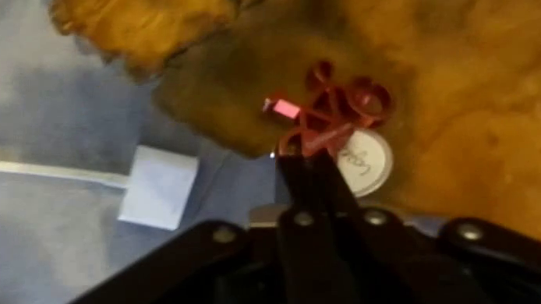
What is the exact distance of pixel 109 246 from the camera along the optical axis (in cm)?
26.7

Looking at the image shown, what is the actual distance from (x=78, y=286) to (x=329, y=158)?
0.166m

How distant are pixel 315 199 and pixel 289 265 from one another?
3.9 cm

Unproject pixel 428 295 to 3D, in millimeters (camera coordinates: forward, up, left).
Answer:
(99, -24, -26)

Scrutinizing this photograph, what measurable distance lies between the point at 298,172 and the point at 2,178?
145 millimetres

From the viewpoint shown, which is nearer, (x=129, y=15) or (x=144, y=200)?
(x=129, y=15)

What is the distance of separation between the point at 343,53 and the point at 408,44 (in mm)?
33

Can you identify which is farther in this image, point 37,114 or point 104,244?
point 104,244

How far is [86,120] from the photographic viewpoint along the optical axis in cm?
23.2

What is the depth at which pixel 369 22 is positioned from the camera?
227mm

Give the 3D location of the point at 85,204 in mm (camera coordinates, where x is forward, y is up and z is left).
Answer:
(252, -24, 84)

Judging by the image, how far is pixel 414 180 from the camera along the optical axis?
0.242 m

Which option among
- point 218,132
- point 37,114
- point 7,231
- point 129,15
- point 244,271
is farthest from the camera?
point 7,231

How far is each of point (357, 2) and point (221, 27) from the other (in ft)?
0.214

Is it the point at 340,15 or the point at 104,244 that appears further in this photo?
the point at 104,244

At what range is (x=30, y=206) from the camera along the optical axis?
0.806 ft

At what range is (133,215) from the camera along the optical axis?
254 millimetres

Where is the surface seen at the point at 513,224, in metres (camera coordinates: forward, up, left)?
(0.266, -0.031, -0.105)

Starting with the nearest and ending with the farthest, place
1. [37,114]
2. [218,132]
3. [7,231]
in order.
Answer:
[218,132]
[37,114]
[7,231]

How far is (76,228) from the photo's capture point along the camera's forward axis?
0.843 ft

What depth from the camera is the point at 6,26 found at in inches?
8.09

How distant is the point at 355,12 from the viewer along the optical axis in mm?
222

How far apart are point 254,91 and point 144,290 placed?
0.108 meters
